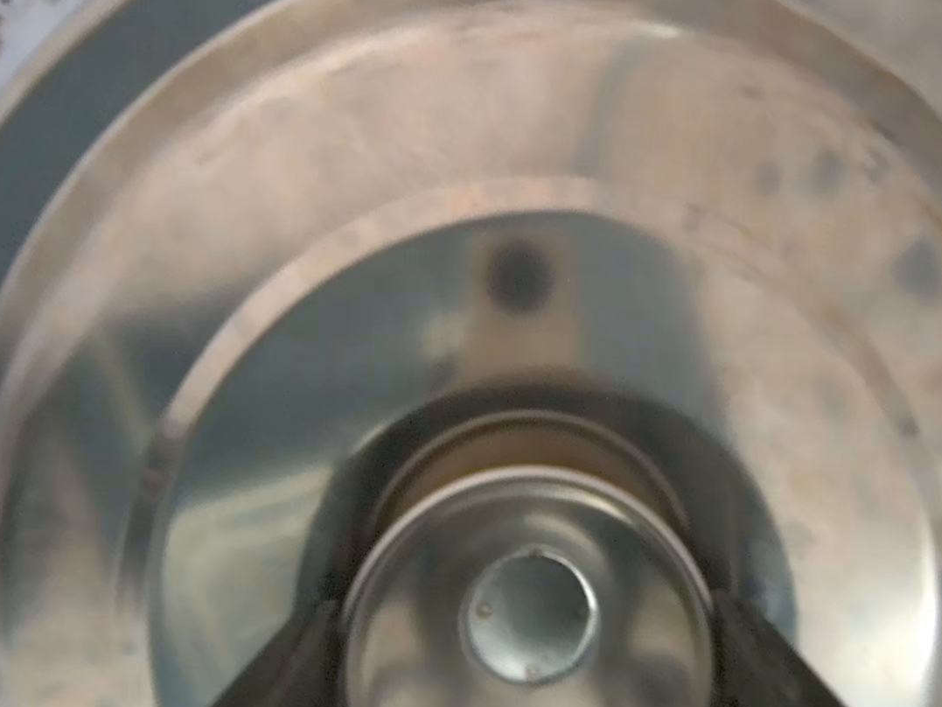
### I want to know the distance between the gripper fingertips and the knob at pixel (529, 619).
around 0.9 centimetres

